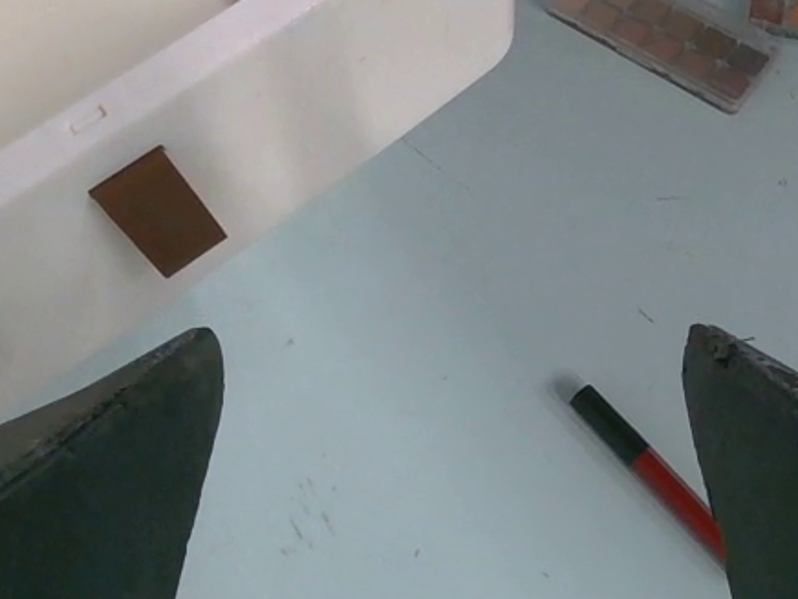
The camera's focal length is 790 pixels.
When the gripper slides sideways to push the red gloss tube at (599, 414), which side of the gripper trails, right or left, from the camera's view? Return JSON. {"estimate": "left"}
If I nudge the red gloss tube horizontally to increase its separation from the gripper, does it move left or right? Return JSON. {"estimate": "right"}
